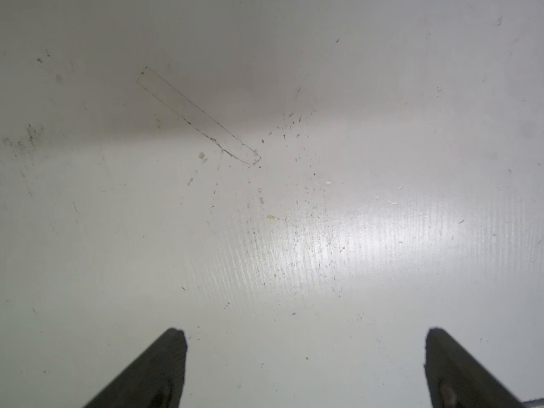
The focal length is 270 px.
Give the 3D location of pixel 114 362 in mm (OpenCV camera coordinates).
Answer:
(-127, 120, 251)

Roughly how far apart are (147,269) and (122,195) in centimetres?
5.6

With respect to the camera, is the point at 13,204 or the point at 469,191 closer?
the point at 469,191

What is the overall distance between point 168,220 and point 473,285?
24.8 cm

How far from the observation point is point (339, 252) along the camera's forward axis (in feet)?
0.693

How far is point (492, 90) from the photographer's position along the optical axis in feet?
0.554

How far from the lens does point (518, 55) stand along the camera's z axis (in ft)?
0.529

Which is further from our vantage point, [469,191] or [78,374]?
[78,374]

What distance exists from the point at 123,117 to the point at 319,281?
0.177m

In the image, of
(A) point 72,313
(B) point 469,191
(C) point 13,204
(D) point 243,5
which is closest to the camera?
(D) point 243,5

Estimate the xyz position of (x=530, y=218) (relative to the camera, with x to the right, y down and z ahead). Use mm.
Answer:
(205, 11, 193)

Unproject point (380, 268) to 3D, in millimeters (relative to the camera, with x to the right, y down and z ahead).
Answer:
(88, 48, 213)

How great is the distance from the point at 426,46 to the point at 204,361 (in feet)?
0.929

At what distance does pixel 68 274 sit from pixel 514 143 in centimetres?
34.3

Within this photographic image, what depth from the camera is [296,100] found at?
0.180 meters

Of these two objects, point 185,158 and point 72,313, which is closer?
point 185,158

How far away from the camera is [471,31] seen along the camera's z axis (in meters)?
0.160

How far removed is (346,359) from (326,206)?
0.441 ft

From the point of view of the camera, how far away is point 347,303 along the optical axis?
0.736 ft

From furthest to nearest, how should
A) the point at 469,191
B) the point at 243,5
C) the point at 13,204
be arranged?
1. the point at 13,204
2. the point at 469,191
3. the point at 243,5

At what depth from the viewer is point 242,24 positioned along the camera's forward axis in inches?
6.67

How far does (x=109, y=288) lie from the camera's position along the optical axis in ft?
0.755

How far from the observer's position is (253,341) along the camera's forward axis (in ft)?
0.785
